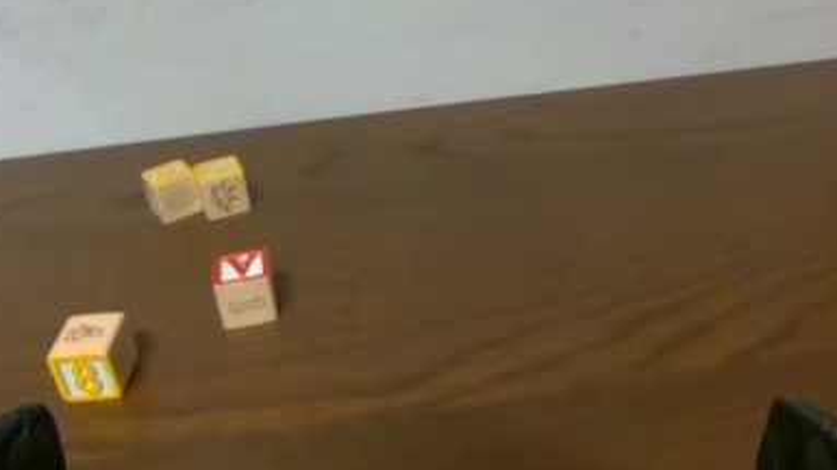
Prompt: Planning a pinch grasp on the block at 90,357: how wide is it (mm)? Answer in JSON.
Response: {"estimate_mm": 41}

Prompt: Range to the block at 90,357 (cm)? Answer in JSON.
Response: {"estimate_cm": 33.3}

